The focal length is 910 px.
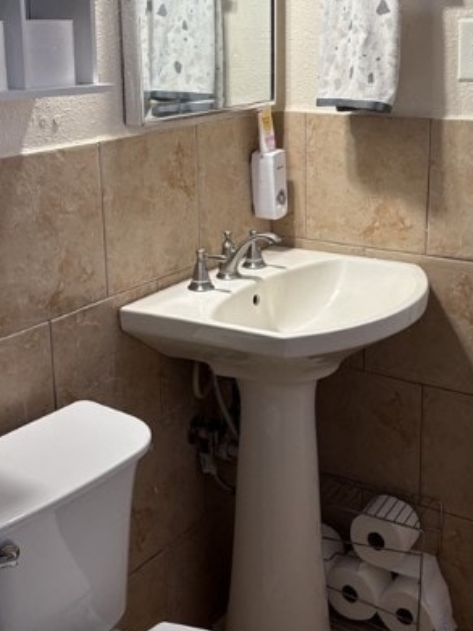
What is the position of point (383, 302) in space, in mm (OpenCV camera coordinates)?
(303, -28, 1890)

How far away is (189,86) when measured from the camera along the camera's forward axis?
1.79 meters

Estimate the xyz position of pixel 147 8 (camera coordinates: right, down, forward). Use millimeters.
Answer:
(-166, -573, 1673)

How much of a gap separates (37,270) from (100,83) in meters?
0.33

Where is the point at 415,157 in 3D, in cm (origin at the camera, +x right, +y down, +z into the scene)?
(38, -33, 191)

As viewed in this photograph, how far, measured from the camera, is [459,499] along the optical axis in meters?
2.07

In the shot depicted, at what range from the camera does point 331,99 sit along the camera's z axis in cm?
187

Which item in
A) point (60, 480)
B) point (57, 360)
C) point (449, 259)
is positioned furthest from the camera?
point (449, 259)

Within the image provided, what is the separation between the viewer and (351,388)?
2.16 m

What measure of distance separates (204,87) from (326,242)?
1.57 ft

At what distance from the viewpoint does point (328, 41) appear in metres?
1.86

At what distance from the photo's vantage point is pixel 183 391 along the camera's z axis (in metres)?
1.97

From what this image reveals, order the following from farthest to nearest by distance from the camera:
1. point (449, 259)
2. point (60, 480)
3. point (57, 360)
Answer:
1. point (449, 259)
2. point (57, 360)
3. point (60, 480)

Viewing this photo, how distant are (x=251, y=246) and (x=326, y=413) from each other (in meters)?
0.52

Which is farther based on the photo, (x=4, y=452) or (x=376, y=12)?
(x=376, y=12)

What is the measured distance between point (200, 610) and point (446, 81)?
1.30 metres

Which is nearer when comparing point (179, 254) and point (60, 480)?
point (60, 480)

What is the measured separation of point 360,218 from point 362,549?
2.46 feet

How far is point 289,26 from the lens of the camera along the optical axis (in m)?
2.01

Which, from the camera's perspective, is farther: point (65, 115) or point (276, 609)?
point (276, 609)

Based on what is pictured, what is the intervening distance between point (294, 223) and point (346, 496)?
0.67 metres

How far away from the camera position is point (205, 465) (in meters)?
2.04

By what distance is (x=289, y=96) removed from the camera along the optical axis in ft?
6.73
